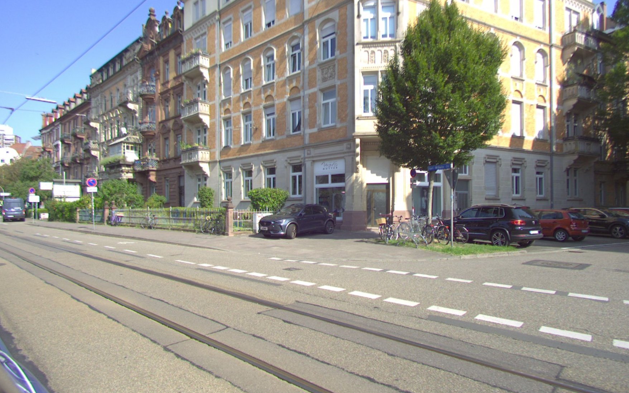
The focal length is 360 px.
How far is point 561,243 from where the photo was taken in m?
15.3

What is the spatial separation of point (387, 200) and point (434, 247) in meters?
7.33

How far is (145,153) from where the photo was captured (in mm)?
37278

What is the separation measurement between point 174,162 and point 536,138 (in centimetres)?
2954

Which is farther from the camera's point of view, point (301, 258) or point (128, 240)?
point (128, 240)

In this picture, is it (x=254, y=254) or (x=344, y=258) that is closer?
(x=344, y=258)

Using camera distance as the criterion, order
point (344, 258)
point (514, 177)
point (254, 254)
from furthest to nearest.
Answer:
point (514, 177), point (254, 254), point (344, 258)

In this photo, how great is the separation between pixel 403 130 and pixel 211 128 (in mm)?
19789

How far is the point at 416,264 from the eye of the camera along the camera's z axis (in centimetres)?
959

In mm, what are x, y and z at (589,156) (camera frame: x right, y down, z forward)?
(20441, -2882, 26819)

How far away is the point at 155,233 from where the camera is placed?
2000 cm

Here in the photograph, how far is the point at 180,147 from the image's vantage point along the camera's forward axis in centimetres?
3017

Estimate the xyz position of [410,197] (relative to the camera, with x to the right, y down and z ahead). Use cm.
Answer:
(518, 9, 1942)

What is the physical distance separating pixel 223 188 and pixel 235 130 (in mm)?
4586

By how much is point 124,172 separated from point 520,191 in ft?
117

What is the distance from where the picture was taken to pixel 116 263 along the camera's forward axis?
375 inches

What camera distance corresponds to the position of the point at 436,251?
1171 cm

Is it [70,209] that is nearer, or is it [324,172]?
[324,172]

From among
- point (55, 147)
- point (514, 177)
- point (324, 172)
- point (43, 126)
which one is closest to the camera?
point (324, 172)

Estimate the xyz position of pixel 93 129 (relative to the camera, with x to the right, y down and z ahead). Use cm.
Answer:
(-2990, -881, 4798)

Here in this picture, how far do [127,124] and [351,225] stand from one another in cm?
3257

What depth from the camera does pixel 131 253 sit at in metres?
11.6

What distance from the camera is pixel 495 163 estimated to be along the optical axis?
23.1 meters
